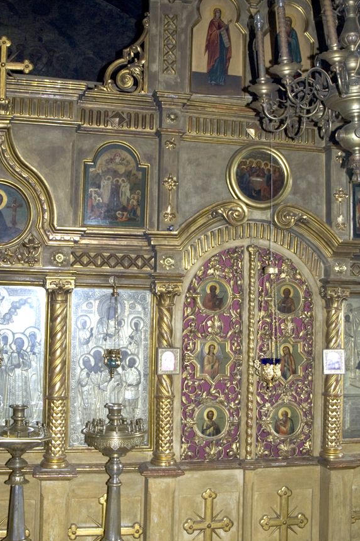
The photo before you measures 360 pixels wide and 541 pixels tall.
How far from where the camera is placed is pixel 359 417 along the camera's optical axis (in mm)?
6297

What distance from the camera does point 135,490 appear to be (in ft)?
18.8

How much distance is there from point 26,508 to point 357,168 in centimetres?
367

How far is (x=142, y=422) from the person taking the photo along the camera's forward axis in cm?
558

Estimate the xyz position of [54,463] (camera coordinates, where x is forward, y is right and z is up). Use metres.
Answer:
(5.47, -0.97, -1.50)

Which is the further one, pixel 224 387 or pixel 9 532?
pixel 224 387

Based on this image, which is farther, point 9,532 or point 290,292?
point 290,292

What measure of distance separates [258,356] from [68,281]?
5.75 ft

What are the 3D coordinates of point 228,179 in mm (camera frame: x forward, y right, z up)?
(5949, 414, 774)

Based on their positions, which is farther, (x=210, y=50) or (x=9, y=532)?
(x=210, y=50)

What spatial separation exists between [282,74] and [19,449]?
3103mm

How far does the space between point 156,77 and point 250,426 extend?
120 inches

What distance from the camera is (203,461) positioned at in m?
5.89

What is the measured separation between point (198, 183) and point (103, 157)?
2.71 ft

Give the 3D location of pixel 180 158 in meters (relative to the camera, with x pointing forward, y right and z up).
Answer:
(5.88, 0.00, 0.94)

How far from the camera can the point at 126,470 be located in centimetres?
568

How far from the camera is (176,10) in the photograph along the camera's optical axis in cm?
585

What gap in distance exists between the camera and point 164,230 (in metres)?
5.75

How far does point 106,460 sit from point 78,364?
2.62ft

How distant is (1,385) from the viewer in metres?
5.56

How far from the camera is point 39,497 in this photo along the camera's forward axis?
555cm
